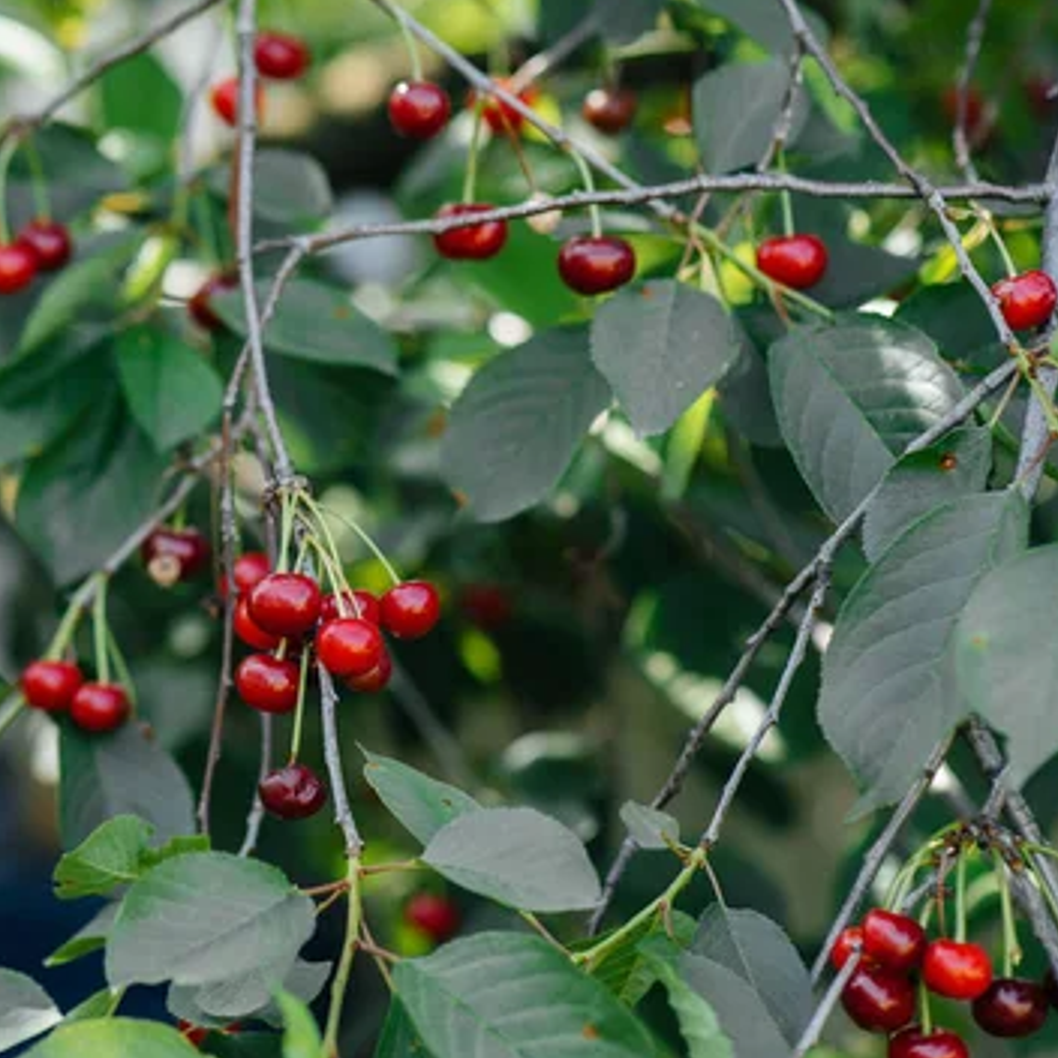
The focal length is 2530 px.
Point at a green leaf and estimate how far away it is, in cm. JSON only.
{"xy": [912, 641], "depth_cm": 60.7}
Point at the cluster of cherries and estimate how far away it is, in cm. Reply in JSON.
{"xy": [966, 981], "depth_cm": 63.3}
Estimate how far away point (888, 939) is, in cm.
64.4
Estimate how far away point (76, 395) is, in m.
0.896
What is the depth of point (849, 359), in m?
0.699
